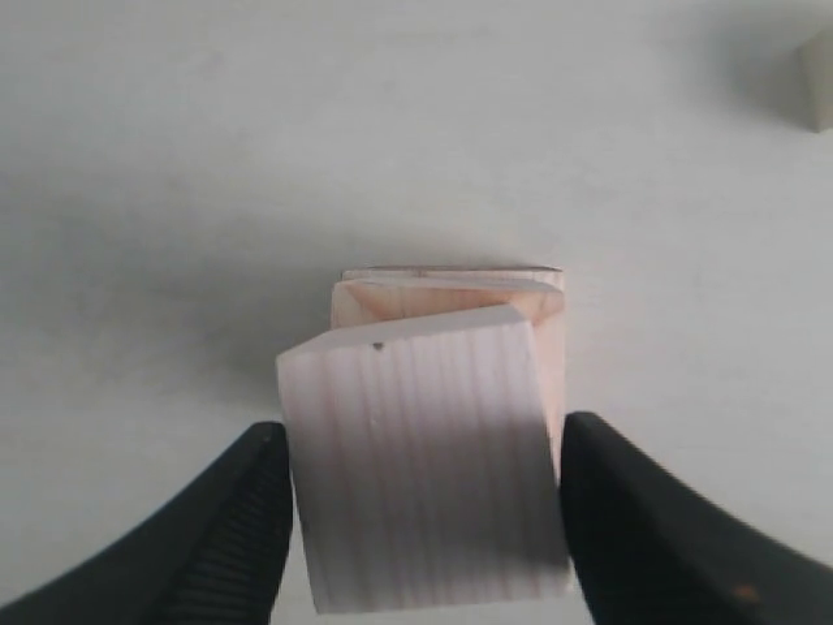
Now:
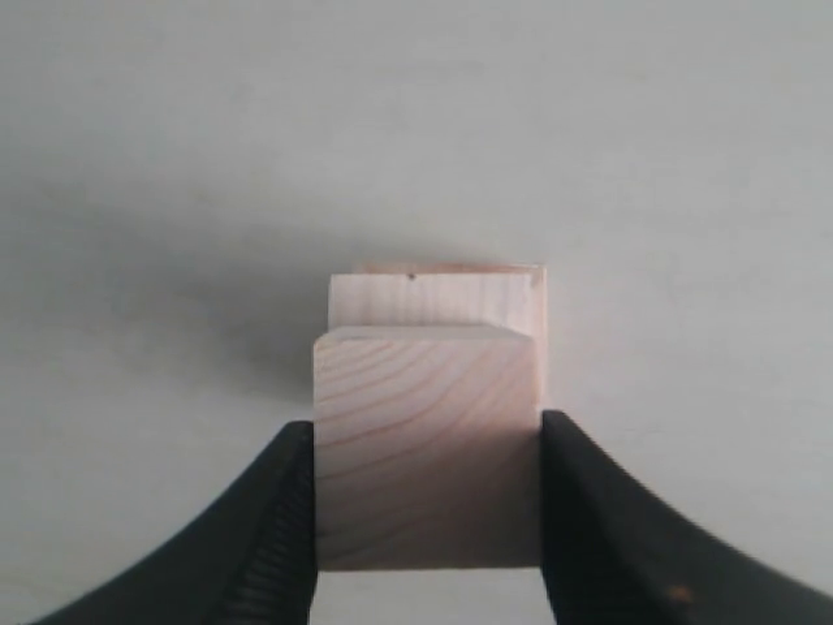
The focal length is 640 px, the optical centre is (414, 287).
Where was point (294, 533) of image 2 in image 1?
on the gripper
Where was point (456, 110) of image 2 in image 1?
[460, 86]
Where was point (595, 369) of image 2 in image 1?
[618, 381]
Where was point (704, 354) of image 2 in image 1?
[743, 366]
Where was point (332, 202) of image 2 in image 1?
[320, 193]
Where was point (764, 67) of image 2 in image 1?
[819, 34]
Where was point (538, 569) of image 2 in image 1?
on the gripper
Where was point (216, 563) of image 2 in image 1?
on the gripper
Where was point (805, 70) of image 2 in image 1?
out of view
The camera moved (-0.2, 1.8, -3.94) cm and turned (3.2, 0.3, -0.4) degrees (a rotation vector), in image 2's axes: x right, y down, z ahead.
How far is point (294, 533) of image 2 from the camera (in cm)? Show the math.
In image 1: it moves with the camera, so can't triangulate
Estimated depth ≈ 8.0 cm
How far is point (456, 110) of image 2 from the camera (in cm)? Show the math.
In image 1: (460, 86)
Lens distortion: small
Corrected for the turn = (460, 86) rotated by (-3.2, -0.3, 0.4) degrees = (457, 125)
Parallax in y = 125 - 110 = 15 px
Pixels from centre = 125 - 287 = -162 px
Depth = (focal length × move down - pixels from centre × move ahead) / parallax = (640 × 1.8 - (-162) × (-3.94)) / 15 = (1152 - 638.28) / 15 = 513.72 / 15 = 34.2 cm
